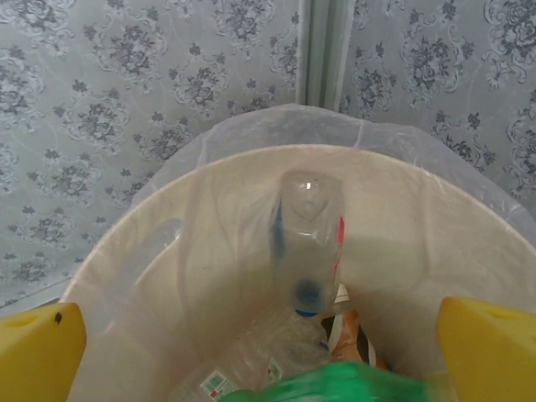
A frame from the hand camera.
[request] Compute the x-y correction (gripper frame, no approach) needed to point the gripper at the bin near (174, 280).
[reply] Go 6.5 cm to the left and 11.9 cm down.
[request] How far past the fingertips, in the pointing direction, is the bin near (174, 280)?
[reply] The bin near (174, 280) is 15.4 cm ahead.
